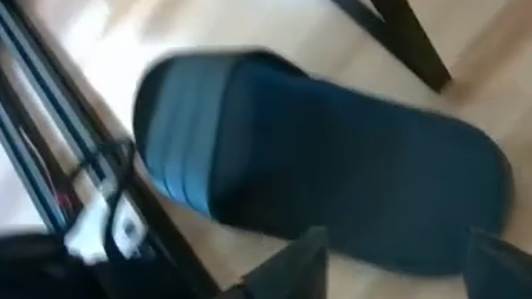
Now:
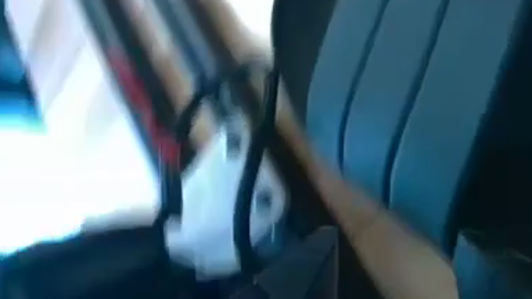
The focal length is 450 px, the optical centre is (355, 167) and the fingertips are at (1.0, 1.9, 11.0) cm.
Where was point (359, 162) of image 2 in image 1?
[175, 193]
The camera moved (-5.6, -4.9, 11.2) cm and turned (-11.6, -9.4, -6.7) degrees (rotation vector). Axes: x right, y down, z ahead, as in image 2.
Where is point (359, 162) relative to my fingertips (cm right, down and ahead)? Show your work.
In image 1: (175, 193)
Lens distortion: small
With the camera's turn undone = (175, 193) rotated by (11.6, 9.4, 6.7) degrees = (258, 86)
Disparity in x = 258 - 359 = -101 px
Pixels from centre = 258 - 355 = -97 px
Depth = (focal length * move right - pixels from centre * move ahead) / disparity = (450 * (-5.6) - (-97) * 11.2) / (-101) = (-2520 - (-1086.4)) / (-101) = -1433.6 / (-101) = 14.2 cm
Right of the camera = (x - centre x) * depth / focal length = (359 - 355) * 14.2 / 450 = 0.1 cm
Down from the camera = (y - centre y) * depth / focal length = (162 - 167) * 14.2 / 450 = -0.2 cm
From the fingertips = (right, down, depth) - fingertips = (0.1, -0.2, 14.2) - (1.0, 1.9, 11.0) = (-0.9, -2.1, 3.2) cm
If I closed now, would that point be between the fingertips? no
